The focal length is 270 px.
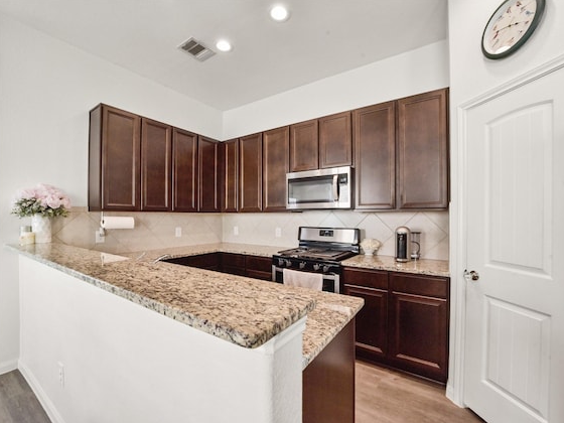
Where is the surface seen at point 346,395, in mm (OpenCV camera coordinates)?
(258, 733, 1067)

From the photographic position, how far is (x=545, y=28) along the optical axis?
139 cm

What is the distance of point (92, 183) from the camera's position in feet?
8.44

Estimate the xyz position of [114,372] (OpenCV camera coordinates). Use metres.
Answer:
(-0.65, 0.63, 1.02)

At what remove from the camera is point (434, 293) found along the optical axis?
2.02 m

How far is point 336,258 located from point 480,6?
2.05 meters

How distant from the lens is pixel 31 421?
1621 mm

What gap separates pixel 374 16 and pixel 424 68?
782mm

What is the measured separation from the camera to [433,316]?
203 cm

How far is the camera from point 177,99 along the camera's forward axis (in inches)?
138

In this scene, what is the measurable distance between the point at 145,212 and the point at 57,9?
180 centimetres

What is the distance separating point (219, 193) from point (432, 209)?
8.28ft

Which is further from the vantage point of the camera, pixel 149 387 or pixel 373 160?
pixel 373 160

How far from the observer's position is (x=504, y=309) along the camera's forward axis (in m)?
1.60

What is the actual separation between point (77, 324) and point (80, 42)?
2624 millimetres

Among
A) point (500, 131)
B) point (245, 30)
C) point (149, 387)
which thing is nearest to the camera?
point (149, 387)

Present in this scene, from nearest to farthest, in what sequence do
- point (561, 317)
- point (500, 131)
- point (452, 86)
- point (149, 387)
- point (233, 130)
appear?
point (149, 387), point (561, 317), point (500, 131), point (452, 86), point (233, 130)

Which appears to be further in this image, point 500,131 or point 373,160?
point 373,160

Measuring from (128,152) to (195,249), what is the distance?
133 centimetres

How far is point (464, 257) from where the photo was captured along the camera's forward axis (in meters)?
1.83

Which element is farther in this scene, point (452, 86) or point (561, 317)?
point (452, 86)

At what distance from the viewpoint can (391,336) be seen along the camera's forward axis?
7.21 feet

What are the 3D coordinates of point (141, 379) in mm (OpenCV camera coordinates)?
(-472, 563, 885)
